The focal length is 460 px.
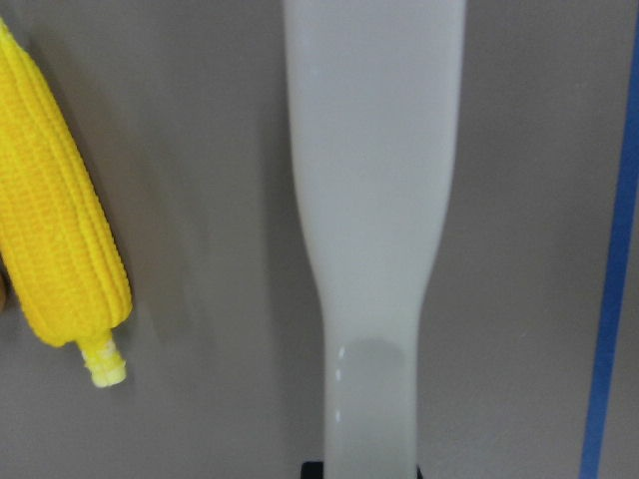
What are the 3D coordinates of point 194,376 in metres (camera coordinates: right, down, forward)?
(-0.076, 0.083, 0.276)

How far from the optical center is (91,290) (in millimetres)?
238

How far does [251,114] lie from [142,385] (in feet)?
0.574

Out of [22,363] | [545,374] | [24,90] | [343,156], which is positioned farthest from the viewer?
[22,363]

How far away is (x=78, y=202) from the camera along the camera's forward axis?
0.235 meters

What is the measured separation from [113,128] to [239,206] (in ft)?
0.263

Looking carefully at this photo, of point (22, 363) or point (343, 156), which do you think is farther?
point (22, 363)

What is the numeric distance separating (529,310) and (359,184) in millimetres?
147

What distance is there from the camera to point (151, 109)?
246 millimetres

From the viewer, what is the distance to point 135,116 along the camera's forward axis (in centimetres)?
24.8

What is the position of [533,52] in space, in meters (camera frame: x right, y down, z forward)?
(0.102, -0.089, 0.221)

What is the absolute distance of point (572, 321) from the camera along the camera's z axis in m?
0.246

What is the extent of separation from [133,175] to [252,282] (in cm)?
8.8

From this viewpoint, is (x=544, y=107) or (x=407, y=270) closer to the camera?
(x=407, y=270)

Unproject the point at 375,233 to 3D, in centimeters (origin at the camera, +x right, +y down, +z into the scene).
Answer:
(1.9, -0.2, 15.7)

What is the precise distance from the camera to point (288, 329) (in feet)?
0.863

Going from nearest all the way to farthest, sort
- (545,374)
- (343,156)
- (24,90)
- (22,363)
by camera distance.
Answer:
(343,156), (24,90), (545,374), (22,363)

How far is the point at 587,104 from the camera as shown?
22.3cm

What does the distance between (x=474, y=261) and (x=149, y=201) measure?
0.591ft

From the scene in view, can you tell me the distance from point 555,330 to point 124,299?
0.234 metres

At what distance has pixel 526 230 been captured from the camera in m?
0.239

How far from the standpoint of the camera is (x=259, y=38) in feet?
0.761

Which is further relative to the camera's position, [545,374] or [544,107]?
[545,374]
